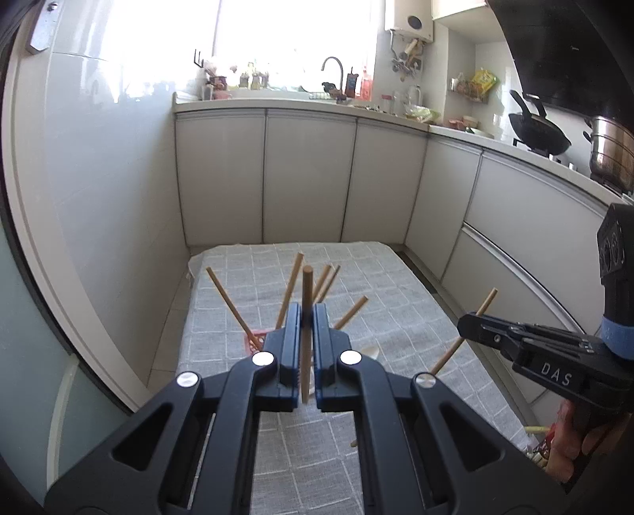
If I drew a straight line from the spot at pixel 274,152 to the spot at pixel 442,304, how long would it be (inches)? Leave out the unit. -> 40.3
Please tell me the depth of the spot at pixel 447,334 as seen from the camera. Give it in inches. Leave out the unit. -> 18.1
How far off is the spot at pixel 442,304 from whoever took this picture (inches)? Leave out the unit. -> 39.5
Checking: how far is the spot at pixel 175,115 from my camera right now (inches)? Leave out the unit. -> 31.3
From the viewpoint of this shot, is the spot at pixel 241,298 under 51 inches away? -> Yes.
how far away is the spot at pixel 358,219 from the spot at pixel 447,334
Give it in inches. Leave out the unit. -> 32.3
